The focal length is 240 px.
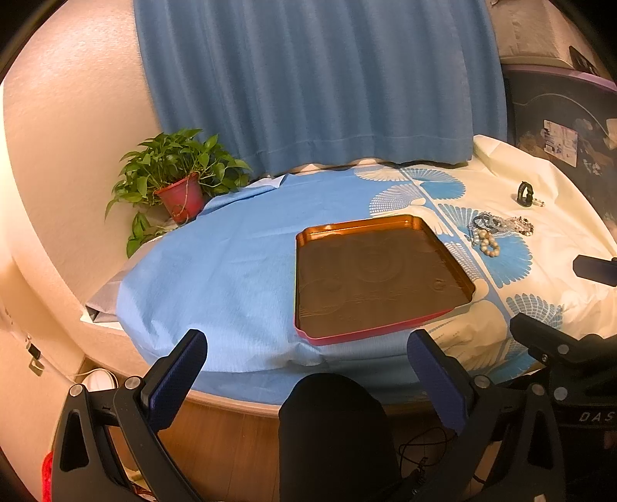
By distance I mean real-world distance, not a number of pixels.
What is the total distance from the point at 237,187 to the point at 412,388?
2.498 feet

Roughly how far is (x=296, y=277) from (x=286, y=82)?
25.92 inches

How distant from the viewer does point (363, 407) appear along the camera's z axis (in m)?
0.227

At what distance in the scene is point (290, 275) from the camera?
38.5 centimetres

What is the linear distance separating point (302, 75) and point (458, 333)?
79.8 centimetres

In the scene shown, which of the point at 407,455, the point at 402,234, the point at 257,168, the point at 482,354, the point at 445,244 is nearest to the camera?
the point at 482,354

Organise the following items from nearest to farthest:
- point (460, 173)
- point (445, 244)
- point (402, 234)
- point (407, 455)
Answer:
point (445, 244), point (402, 234), point (407, 455), point (460, 173)

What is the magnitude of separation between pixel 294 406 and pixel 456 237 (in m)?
0.388

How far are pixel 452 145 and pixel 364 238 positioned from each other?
521mm

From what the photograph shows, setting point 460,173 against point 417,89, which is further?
point 460,173

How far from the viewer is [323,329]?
295mm

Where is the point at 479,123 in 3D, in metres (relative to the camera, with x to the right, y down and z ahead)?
(0.611, -0.492, 0.567)

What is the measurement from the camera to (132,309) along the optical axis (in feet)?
1.096

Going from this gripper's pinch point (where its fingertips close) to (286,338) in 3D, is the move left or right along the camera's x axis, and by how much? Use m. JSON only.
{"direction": "left", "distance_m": 0.026}

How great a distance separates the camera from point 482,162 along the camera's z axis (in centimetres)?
62.4

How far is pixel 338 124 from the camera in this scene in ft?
2.172

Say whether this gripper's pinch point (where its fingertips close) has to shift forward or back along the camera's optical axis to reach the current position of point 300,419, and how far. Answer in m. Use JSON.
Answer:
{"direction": "forward", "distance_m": 0.090}

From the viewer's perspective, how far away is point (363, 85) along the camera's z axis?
594 millimetres

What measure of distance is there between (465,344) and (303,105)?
30.75 inches

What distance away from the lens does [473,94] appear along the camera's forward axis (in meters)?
0.506

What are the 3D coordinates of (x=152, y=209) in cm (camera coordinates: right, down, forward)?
(-53.3, -18.2, 68.0)

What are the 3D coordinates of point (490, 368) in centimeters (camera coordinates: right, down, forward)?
(29.2, 16.9, 26.5)

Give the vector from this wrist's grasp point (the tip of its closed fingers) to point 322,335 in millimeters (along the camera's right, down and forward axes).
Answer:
(20, 57, 156)

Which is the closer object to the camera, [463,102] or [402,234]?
[402,234]

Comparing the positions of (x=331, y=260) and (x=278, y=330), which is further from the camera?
(x=331, y=260)

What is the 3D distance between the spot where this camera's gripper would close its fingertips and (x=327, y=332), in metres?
0.170

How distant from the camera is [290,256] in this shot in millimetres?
427
